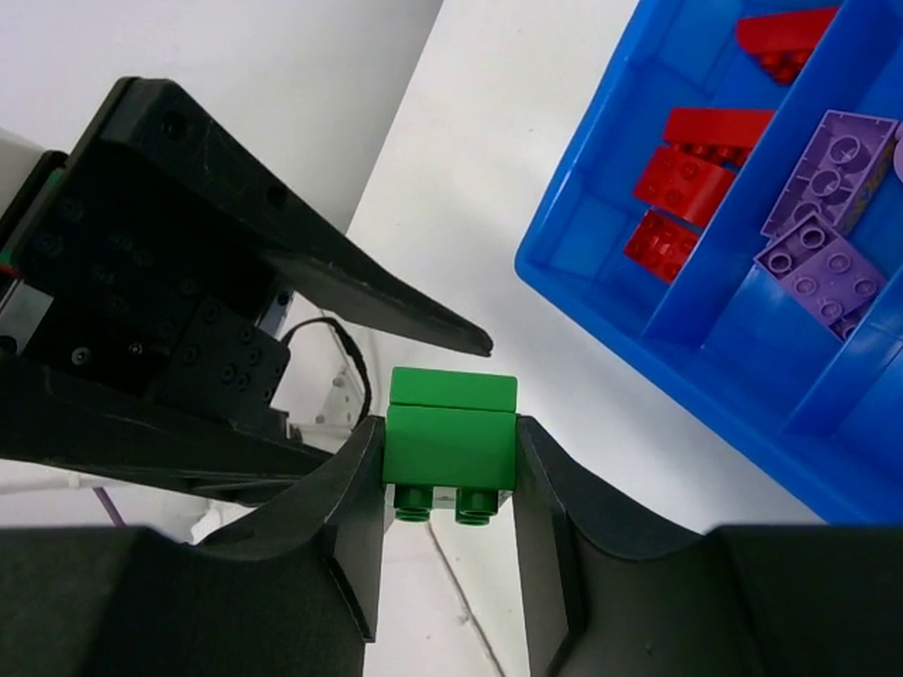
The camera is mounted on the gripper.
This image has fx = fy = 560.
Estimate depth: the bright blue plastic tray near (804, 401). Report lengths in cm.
Roughly 22.4 cm from the viewpoint.
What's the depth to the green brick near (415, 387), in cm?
13.6 cm, roughly.
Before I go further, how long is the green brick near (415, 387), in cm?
Approximately 3.0 cm.
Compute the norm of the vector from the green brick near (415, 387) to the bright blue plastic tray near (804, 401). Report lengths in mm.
176 mm
